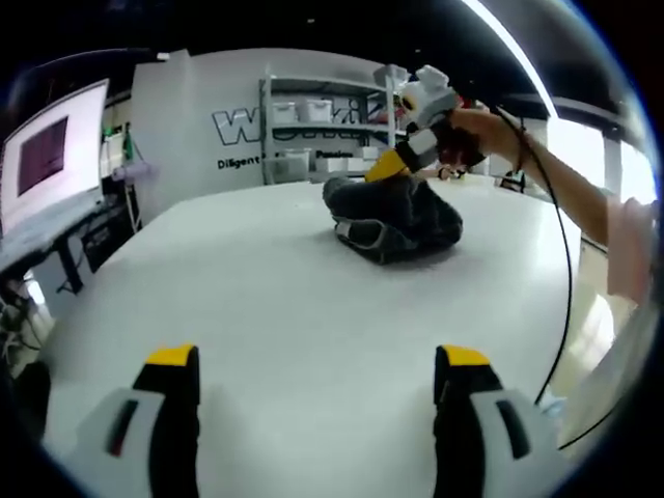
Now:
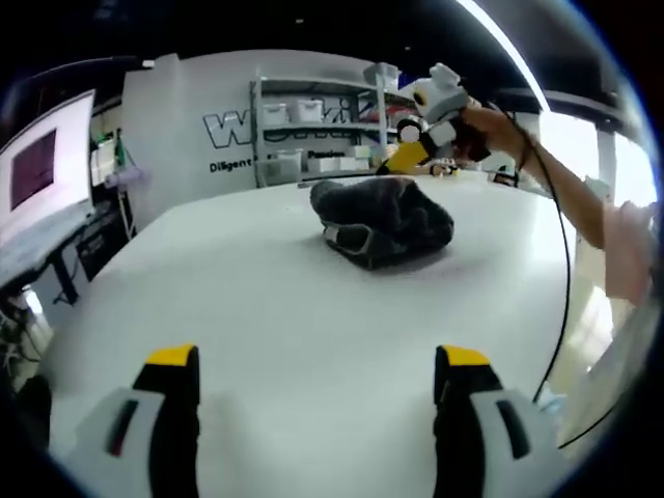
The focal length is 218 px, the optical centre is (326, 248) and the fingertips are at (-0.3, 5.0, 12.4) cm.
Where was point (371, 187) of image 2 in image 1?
[385, 183]
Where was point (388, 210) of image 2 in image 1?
[401, 205]
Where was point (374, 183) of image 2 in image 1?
[387, 179]
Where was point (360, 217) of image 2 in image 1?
[373, 212]
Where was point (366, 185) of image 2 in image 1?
[380, 181]
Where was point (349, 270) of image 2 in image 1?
[359, 265]
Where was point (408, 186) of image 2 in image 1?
[420, 184]
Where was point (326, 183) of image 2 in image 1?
[338, 179]
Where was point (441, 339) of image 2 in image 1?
[442, 339]
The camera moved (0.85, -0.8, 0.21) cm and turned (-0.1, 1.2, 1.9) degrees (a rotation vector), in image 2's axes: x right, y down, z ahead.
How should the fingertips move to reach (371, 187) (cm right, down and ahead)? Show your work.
In image 1: (385, 183)
Lens distortion: small
Corrected for the turn = (385, 183) rotated by (0.1, -1.2, -1.9) degrees = (378, 181)
Parallax in x = 378 − 371 = 7 px, too small to triangulate
Estimated depth ≈ 23.3 cm
Right of the camera ≈ 5.1 cm
Down from the camera ≈ -6.9 cm
Offset = (right, down, depth) − fingertips = (5.1, -6.9, 23.3) − (-0.3, 5.0, 12.4) = (5.4, -11.9, 10.9) cm
Between the fingers? no
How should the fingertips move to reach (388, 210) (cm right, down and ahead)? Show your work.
In image 1: (401, 205)
Lens distortion: small
Corrected for the turn = (401, 205) rotated by (0.1, -1.2, -1.9) degrees = (394, 203)
Parallax in y = 203 − 210 = -7 px, too small to triangulate
Estimated depth ≈ 22.2 cm
Right of the camera ≈ 6.6 cm
Down from the camera ≈ -4.1 cm
Offset = (right, down, depth) − fingertips = (6.6, -4.1, 22.2) − (-0.3, 5.0, 12.4) = (6.9, -9.1, 9.8) cm
Between the fingers? no
